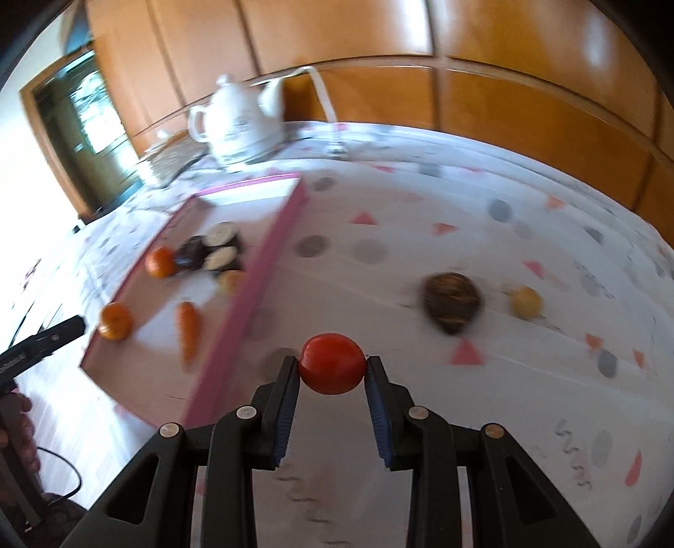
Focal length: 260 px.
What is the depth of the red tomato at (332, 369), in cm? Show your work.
True size ~ 2.8 cm
Endpoints: (332, 333), (332, 395)
Size in the image = 395 - 333 = 62 px
Depth = focal length * true size / size in the image = 260 * 2.8 / 62 = 11.7 cm
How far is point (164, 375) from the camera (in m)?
0.181
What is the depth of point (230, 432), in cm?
6.3
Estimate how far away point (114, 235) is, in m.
0.428
